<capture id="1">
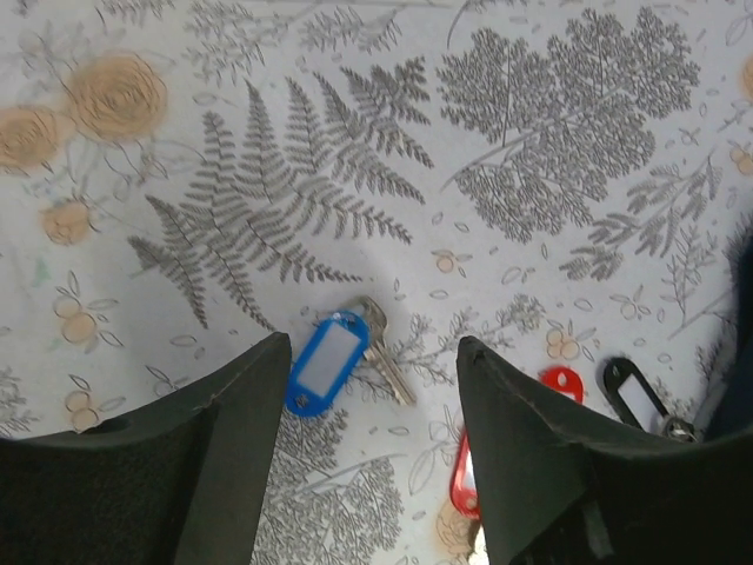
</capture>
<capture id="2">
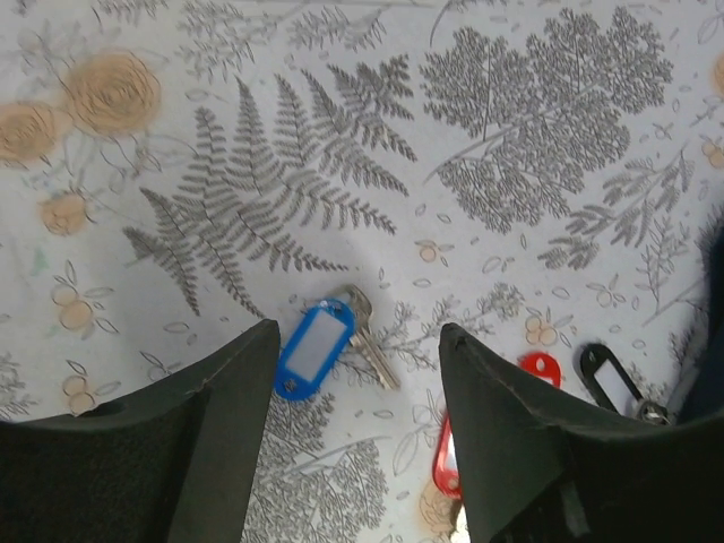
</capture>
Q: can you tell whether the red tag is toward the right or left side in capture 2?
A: Right.
